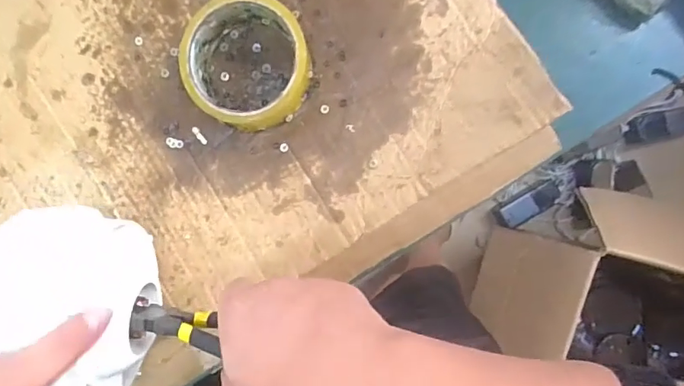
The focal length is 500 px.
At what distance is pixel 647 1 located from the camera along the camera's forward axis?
38.9 centimetres

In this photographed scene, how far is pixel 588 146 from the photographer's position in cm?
110.2

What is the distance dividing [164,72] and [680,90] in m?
1.16

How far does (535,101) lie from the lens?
0.38m

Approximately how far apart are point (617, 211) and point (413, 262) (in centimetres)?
62.7

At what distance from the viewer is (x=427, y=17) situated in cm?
39.1

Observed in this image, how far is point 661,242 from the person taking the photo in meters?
1.27

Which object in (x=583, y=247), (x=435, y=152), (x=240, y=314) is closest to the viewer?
(x=240, y=314)

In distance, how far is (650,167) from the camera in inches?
49.71

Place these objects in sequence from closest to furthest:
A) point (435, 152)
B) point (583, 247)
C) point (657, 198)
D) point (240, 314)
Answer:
point (240, 314) → point (435, 152) → point (583, 247) → point (657, 198)

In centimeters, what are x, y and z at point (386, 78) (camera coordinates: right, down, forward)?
(3.3, -8.8, 39.5)

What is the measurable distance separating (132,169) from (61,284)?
133 millimetres

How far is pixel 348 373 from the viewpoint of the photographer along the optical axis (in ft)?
0.70

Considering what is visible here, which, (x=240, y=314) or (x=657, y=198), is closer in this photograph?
(x=240, y=314)

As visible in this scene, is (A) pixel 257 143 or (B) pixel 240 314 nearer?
(B) pixel 240 314

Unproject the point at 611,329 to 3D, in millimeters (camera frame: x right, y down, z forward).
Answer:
(517, 267, 1008)

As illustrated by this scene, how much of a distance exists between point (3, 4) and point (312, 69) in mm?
256

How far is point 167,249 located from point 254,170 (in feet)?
0.32

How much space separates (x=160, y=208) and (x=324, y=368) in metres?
0.24

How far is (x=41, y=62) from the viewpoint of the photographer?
0.39 m

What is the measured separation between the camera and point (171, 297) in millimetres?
395

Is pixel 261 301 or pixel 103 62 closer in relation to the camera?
pixel 261 301

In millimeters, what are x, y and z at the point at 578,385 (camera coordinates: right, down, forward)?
(94, 78, 207)
